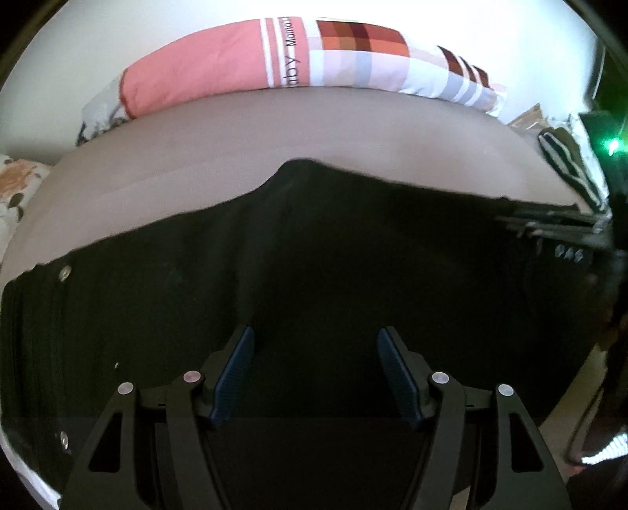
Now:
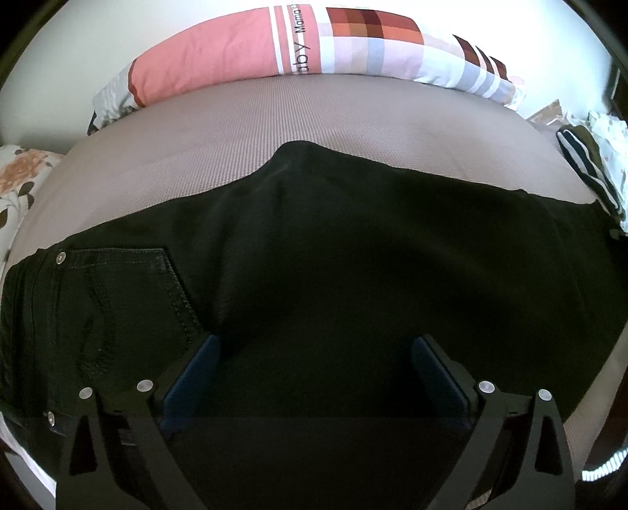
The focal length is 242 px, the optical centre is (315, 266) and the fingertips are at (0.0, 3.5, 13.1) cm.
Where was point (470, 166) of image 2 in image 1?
[457, 177]
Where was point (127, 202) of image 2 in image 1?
[130, 216]
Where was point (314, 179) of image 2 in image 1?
[318, 195]
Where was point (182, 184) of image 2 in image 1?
[185, 199]
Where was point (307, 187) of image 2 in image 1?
[312, 202]
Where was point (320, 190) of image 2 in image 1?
[324, 203]
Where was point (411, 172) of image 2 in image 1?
[404, 184]
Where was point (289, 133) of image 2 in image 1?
[286, 149]
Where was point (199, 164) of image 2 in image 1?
[200, 179]
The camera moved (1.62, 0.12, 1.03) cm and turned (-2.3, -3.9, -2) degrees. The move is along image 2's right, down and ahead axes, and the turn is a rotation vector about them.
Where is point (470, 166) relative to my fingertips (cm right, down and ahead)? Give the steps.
Same point in image 1: (457, 177)
Lens distortion: too large to triangulate
Depth ≈ 19.8 cm
Right of the camera ≈ 16.1 cm
Down from the camera ≈ -10.3 cm
From the fingertips = (right, down, depth) - fingertips = (16.1, -10.3, 19.8) - (0.0, 3.5, 13.1) = (16.1, -13.8, 6.7) cm
Is that point where the fingertips would close? no
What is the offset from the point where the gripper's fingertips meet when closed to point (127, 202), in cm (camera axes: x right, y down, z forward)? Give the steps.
Same point in image 1: (130, 216)
Lens distortion: too large to triangulate
Depth ≈ 17.0 cm
Right of the camera ≈ -17.5 cm
Down from the camera ≈ -6.0 cm
From the fingertips = (right, down, depth) - fingertips = (-17.5, -6.0, 17.0) - (0.0, 3.5, 13.1) = (-17.5, -9.5, 3.9) cm
Is that point where the fingertips would close? no
